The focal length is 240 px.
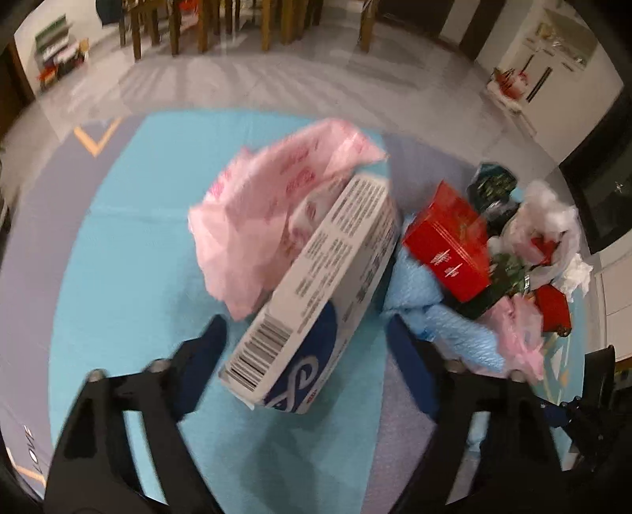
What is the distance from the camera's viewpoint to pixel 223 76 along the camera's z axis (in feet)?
2.46

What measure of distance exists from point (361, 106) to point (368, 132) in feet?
2.28

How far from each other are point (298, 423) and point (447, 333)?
99mm

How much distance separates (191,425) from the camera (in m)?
0.11

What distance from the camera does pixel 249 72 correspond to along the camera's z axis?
0.77 m

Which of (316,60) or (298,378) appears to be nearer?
(298,378)

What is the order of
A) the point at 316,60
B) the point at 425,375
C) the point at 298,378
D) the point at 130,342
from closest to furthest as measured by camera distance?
the point at 425,375 → the point at 298,378 → the point at 130,342 → the point at 316,60

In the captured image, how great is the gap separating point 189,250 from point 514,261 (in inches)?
8.71

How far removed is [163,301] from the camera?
13.2 centimetres

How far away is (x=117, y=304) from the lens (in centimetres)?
12.5

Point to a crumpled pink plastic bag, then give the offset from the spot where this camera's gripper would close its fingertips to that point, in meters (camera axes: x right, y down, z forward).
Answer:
[268, 213], offset (-0.018, -0.055, -0.011)

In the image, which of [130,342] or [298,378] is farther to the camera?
[130,342]

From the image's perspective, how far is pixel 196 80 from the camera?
733mm

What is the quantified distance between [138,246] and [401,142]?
0.823ft

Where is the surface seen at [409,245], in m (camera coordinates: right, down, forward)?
(0.057, -0.005, 0.124)

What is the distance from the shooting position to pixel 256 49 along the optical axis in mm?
889

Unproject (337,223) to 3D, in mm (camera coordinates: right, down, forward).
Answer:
(15, -15, 114)

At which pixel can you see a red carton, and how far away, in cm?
(446, 245), 11.3 cm

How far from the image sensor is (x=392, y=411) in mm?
126
